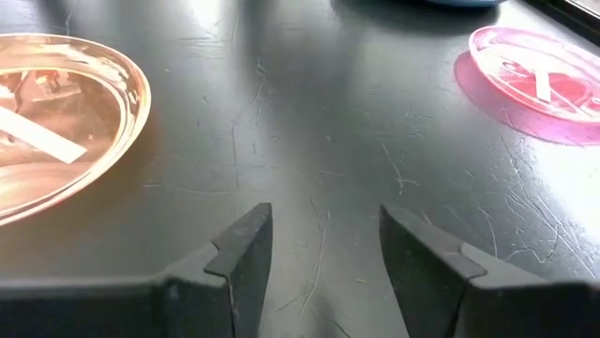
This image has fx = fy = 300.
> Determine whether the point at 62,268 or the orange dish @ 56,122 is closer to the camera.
The point at 62,268.
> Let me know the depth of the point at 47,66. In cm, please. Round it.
21 cm.
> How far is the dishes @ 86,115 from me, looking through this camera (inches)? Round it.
8 in.
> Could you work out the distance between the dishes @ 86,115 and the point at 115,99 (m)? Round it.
0.02 m.
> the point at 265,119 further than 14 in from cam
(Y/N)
N.
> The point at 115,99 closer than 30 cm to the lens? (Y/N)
Y.
